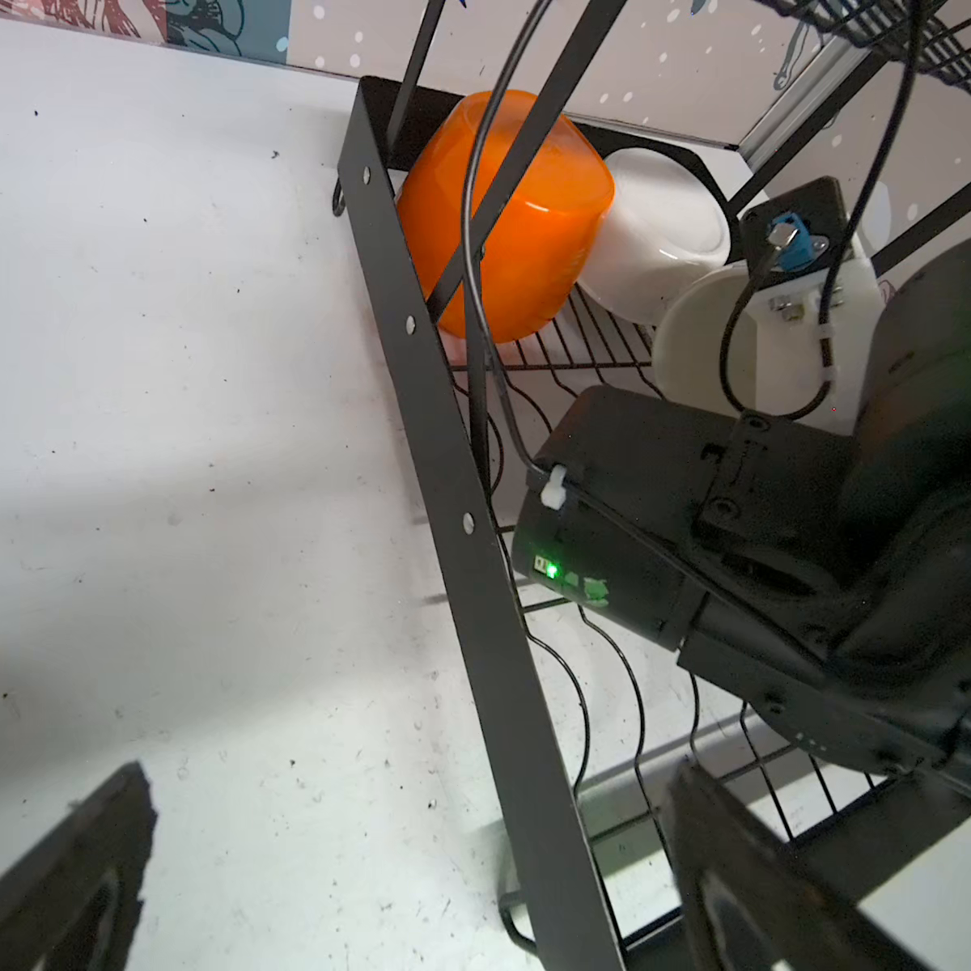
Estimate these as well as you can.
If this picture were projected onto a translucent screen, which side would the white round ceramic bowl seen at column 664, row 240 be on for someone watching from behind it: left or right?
Left
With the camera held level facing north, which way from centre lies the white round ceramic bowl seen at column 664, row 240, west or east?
East
